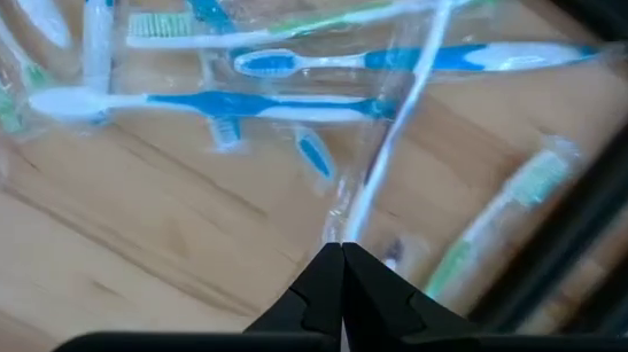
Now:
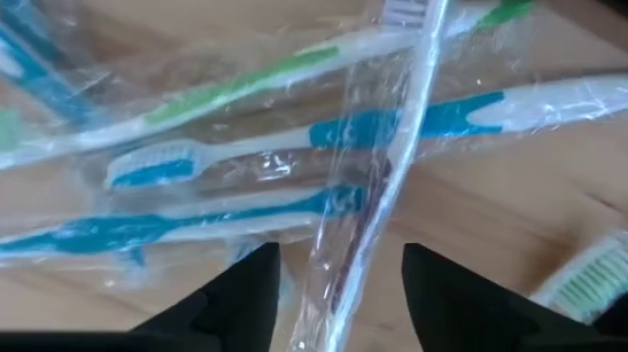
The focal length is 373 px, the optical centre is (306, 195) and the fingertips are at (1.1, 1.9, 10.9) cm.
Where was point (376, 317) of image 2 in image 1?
[388, 207]
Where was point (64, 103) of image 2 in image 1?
[217, 14]
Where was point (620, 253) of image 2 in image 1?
[553, 161]
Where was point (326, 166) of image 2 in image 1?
[371, 82]
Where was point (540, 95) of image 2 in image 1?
[508, 49]
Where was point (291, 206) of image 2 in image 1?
[346, 105]
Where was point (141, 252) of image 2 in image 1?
[239, 123]
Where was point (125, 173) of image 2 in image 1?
[248, 63]
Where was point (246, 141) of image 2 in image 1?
[323, 58]
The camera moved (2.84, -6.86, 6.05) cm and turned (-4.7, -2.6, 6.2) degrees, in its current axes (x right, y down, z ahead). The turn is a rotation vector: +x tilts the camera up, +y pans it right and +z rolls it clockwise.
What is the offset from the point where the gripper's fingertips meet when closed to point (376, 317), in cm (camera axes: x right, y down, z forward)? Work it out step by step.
Same point in image 1: (388, 207)
Lens distortion: small
Corrected for the turn = (388, 207) rotated by (4.7, 2.6, -6.2) degrees = (405, 166)
Disparity in y = 166 - 317 = -151 px
Pixels from centre = 166 - 195 = -29 px
Depth = (focal length * move down - pixels from centre * move ahead) / disparity = (373 * (-6.86) - (-29) * 6.05) / (-151) = (-2558.78 - (-175.45)) / (-151) = -2383.33 / (-151) = 15.8 cm
Right of the camera = (x - centre x) * depth / focal length = (376 - 306) * 15.8 / 373 = 3.0 cm
Down from the camera = (y - centre y) * depth / focal length = (317 - 195) * 15.8 / 373 = 5.2 cm
Offset = (right, down, depth) - fingertips = (3.0, 5.2, 15.8) - (1.1, 1.9, 10.9) = (1.9, 3.3, 4.9) cm
Between the fingers? no
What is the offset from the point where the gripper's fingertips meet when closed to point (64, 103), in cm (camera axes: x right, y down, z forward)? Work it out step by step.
Same point in image 1: (217, 14)
Lens distortion: small
Corrected for the turn = (217, 14) rotated by (4.7, 2.6, -6.2) degrees = (210, -13)
Disparity in x = 210 - 64 = 146 px
Pixels from centre = 210 - 306 = -96 px
Depth = (focal length * move right - pixels from centre * move ahead) / disparity = (373 * 2.84 - (-96) * 6.05) / 146 = (1059.32 - (-580.8)) / 146 = 1640.12 / 146 = 11.2 cm
Right of the camera = (x - centre x) * depth / focal length = (64 - 306) * 11.2 / 373 = -7.3 cm
Down from the camera = (y - centre y) * depth / focal length = (103 - 195) * 11.2 / 373 = -2.8 cm
Offset = (right, down, depth) - fingertips = (-7.3, -2.8, 11.2) - (1.1, 1.9, 10.9) = (-8.4, -4.7, 0.3) cm
Between the fingers? no
